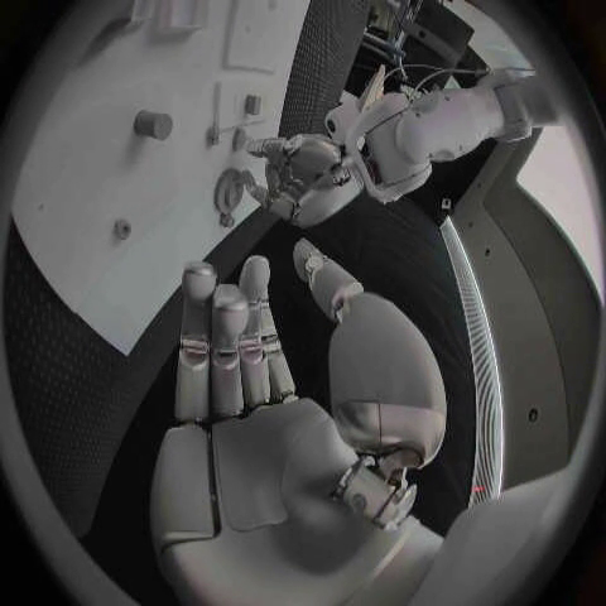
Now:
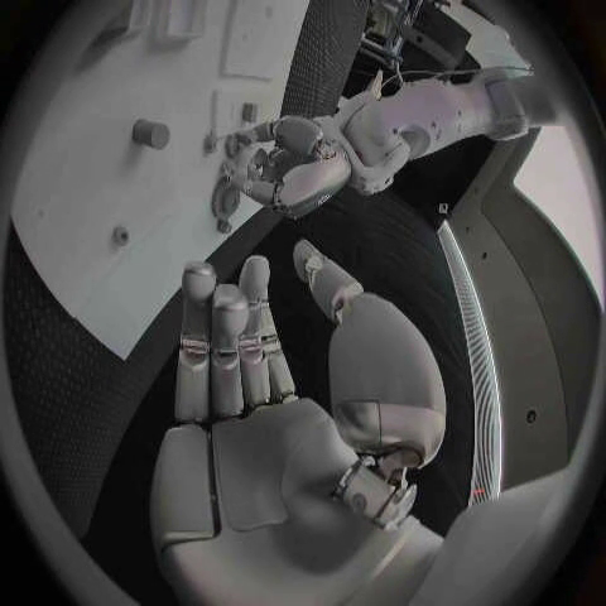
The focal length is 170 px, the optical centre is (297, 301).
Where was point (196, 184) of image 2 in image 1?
[198, 177]
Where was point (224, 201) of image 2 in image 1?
[226, 195]
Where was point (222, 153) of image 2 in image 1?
[225, 146]
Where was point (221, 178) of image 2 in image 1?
[224, 172]
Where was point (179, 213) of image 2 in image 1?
[182, 207]
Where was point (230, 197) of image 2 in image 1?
[232, 191]
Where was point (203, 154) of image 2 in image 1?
[206, 146]
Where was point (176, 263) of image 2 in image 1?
[178, 258]
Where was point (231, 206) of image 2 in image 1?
[234, 200]
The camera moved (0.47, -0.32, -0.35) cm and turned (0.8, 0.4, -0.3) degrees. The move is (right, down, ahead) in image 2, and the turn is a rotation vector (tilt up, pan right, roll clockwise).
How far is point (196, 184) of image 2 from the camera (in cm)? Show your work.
Same point in image 1: (198, 177)
Lens distortion: too large to triangulate
Depth by eye ≈ 17.1 cm
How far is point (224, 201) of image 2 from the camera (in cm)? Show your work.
Same point in image 1: (226, 195)
Lens distortion: too large to triangulate
Depth by eye ≈ 21.9 cm
